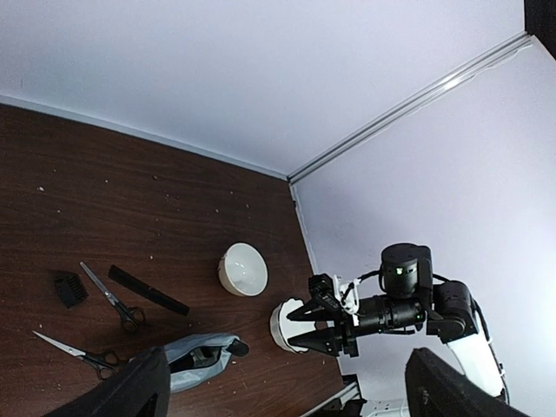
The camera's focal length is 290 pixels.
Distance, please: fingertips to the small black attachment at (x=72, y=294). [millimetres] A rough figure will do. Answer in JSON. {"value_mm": 446}
